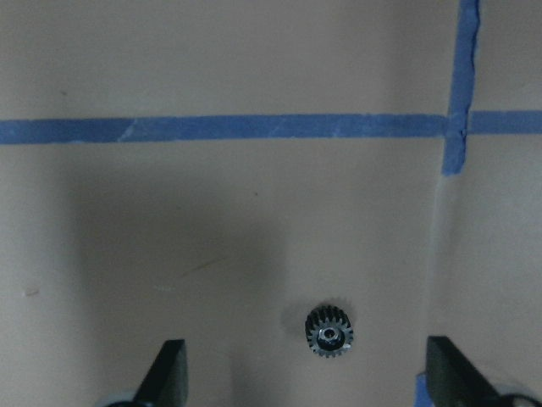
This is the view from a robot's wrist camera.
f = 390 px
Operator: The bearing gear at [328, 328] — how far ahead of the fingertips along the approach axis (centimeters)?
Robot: 1.9 cm.
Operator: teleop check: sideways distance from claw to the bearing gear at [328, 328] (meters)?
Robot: Right: 0.013 m.
